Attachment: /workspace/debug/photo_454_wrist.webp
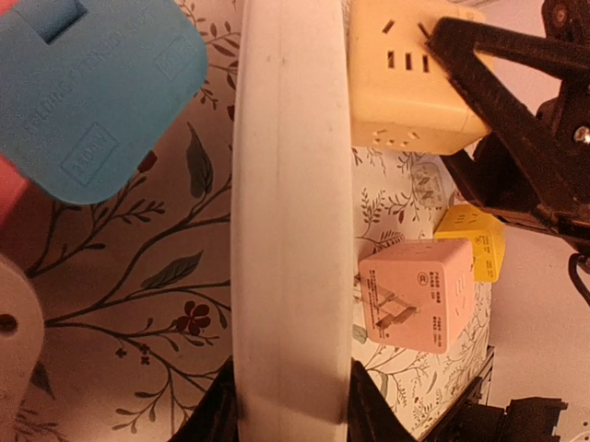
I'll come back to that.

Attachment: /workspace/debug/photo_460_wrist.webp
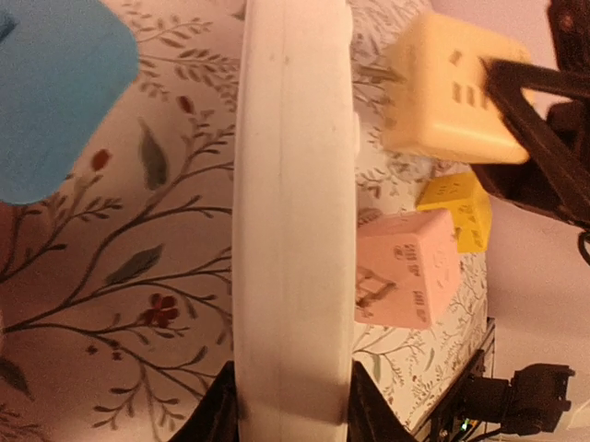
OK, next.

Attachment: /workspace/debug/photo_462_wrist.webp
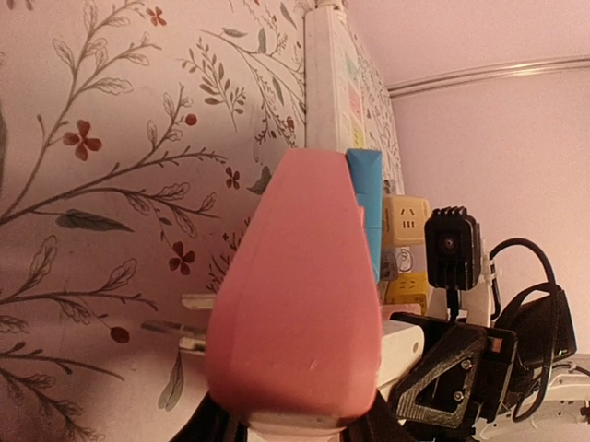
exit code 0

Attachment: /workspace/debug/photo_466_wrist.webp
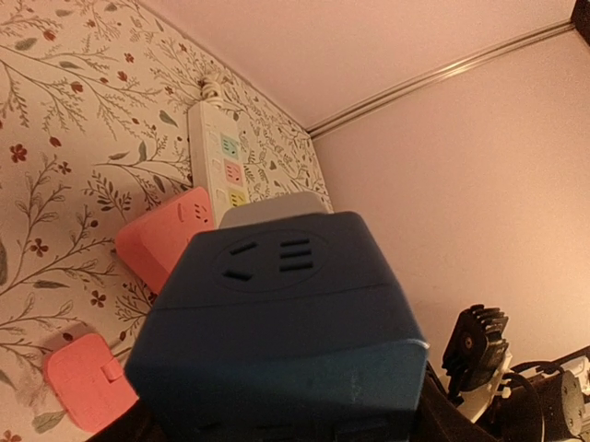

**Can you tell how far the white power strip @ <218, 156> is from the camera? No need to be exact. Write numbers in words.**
thirty-eight centimetres

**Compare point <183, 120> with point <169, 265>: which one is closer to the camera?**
point <169, 265>

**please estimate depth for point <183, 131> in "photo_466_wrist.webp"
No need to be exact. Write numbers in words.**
thirty-nine centimetres

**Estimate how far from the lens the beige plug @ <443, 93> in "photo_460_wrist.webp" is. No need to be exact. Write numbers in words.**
ten centimetres

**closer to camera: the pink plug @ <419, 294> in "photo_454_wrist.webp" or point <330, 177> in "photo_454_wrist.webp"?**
point <330, 177> in "photo_454_wrist.webp"

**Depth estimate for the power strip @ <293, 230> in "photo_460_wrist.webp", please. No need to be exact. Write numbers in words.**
seven centimetres

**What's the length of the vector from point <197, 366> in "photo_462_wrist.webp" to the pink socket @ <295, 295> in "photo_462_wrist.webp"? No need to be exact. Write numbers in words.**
nine centimetres

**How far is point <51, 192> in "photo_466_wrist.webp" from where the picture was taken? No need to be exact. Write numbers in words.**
twenty centimetres

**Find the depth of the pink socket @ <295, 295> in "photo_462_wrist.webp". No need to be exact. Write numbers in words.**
six centimetres

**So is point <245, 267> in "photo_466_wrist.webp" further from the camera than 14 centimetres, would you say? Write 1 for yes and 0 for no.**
0

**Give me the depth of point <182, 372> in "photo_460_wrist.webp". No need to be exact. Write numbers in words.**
twelve centimetres

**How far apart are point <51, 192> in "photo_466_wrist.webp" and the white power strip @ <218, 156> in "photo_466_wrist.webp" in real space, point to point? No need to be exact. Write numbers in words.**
twenty-one centimetres

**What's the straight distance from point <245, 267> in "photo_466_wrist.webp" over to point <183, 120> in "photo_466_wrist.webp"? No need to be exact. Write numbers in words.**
thirty-seven centimetres

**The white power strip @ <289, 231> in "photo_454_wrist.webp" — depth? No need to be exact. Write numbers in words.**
seven centimetres

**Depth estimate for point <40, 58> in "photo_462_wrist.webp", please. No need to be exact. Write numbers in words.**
seven centimetres

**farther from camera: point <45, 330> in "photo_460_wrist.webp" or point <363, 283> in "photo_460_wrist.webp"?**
point <363, 283> in "photo_460_wrist.webp"

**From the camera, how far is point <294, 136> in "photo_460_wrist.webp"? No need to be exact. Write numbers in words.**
seven centimetres

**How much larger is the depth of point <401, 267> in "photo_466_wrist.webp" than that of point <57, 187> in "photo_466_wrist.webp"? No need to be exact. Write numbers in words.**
fifty-six centimetres

